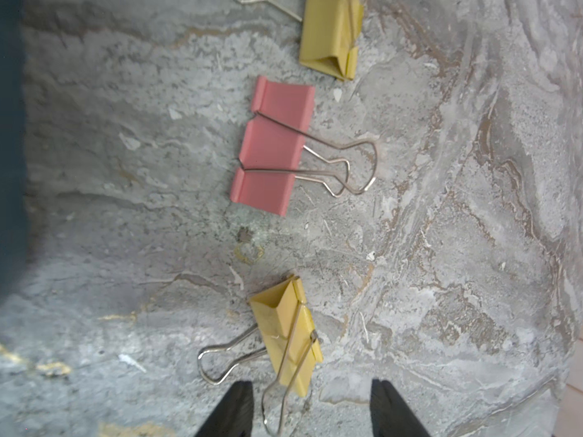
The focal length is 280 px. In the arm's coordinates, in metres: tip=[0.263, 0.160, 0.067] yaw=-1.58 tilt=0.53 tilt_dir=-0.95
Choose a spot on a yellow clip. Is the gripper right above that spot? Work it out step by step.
Yellow clip: at (285, 332)
Going straight down, the gripper lands at: (281, 341)
Error right in the image ~ 0.002 m
Error up in the image ~ 0.004 m
Image right, in the arm's axes = (cos(yaw), sin(yaw)) = (cos(-1.58), sin(-1.58)) = (-0.009, -1.000)
Image up, in the arm's axes = (-sin(yaw), cos(yaw)) = (1.000, -0.009)
Move = error right * image right + error up * image up = 0.002 * (-0.009, -1.000) + 0.004 * (1.000, -0.009) = (0.004, -0.002) m
New position = tip + move = (0.263, 0.160) + (0.004, -0.002) = (0.267, 0.158) m
Length of the move = sqrt(0.004**2 + (-0.002)**2) = 0.004 m
Lined up (within 0.02 m)? 0.004 < 0.02, so yes
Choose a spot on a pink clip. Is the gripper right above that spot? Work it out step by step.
Pink clip: at (273, 150)
Going straight down, the gripper lands at: (281, 341)
Error right in the image ~ -0.001 m
Error up in the image ~ 0.080 m
Image right, in the arm's axes = (cos(yaw), sin(yaw)) = (cos(-1.58), sin(-1.58)) = (-0.009, -1.000)
Image up, in the arm's axes = (-sin(yaw), cos(yaw)) = (1.000, -0.009)
Move = error right * image right + error up * image up = -0.001 * (-0.009, -1.000) + 0.080 * (1.000, -0.009) = (0.080, 0.000) m
New position = tip + move = (0.263, 0.160) + (0.080, 0.000) = (0.343, 0.160) m
Length of the move = sqrt(0.080**2 + 0.000**2) = 0.080 m
Lined up (within 0.02 m)? 0.080 >= 0.02, so no
